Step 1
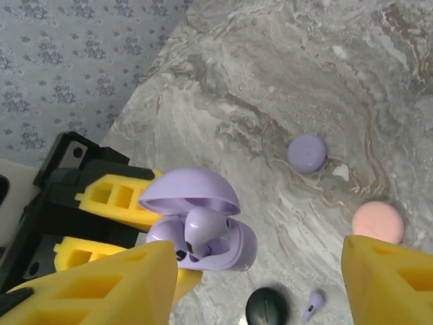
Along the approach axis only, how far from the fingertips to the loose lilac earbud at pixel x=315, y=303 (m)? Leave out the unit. 0.140
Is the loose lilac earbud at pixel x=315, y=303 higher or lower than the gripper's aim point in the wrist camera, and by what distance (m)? down by 0.224
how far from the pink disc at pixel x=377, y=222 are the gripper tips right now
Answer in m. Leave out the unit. 0.248
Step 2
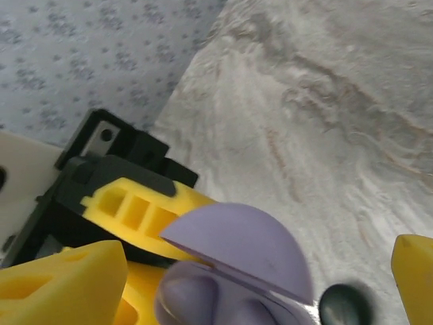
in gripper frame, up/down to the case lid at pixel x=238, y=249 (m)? up by 0.017
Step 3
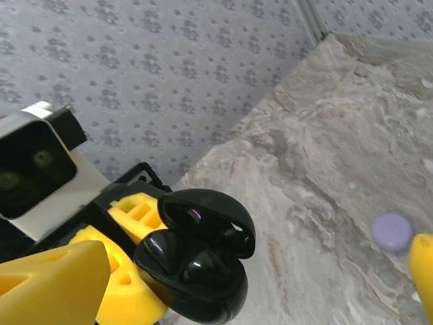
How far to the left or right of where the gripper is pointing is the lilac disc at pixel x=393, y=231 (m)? right by 0.172
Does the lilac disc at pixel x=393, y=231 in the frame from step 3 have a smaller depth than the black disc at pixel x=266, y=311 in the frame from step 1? Nope
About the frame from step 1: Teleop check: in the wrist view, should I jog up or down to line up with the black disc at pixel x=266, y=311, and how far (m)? down by 0.239
